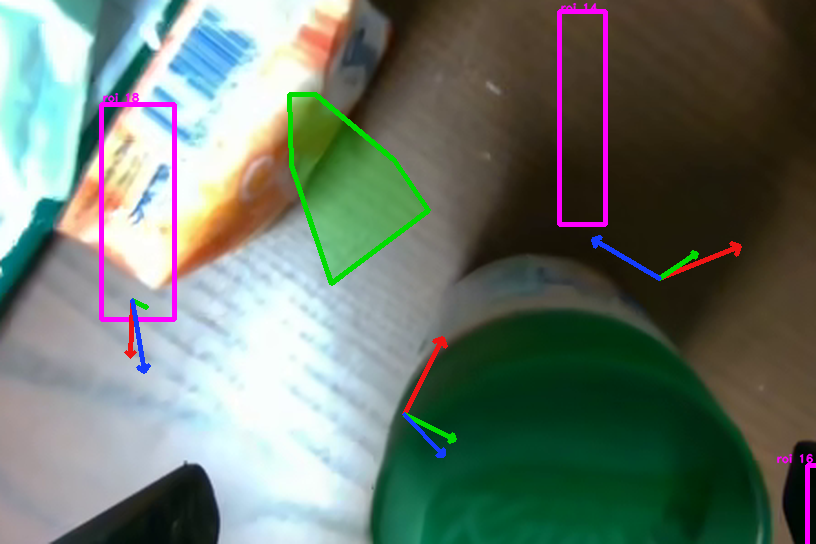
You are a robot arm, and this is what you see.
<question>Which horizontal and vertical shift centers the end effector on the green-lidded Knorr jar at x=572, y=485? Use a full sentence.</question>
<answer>The end effector points straight at the green-lidded Knorr jar at x=572, y=485 after shifting 0.014 meters right and 0.006 meters up.</answer>
